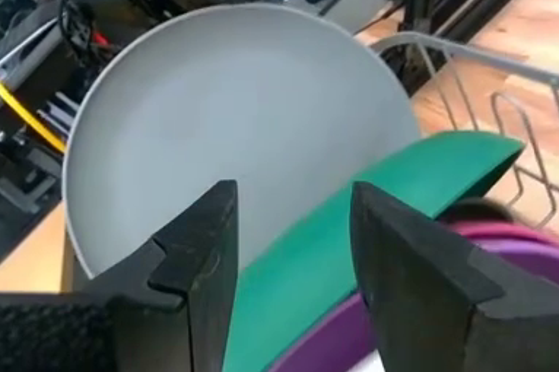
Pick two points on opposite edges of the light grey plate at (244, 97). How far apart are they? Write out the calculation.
Actual size ≈ 24.8 cm
Opposite edges: (72, 241), (349, 36)
Size in pixels = sqrt((349 - 72)^2 + (241 - 36)^2) = 345 px
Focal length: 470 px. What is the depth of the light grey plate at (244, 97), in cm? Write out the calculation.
Distance = focal length * actual size / size in pixels = 470 * 24.8 / 345 = 33.8 cm
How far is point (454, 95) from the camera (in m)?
0.466
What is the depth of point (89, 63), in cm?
59.1
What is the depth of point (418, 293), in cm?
7.1
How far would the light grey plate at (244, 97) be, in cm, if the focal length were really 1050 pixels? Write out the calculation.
Distance = focal length * actual size / size in pixels = 1050 * 24.8 / 345 = 75.5 cm
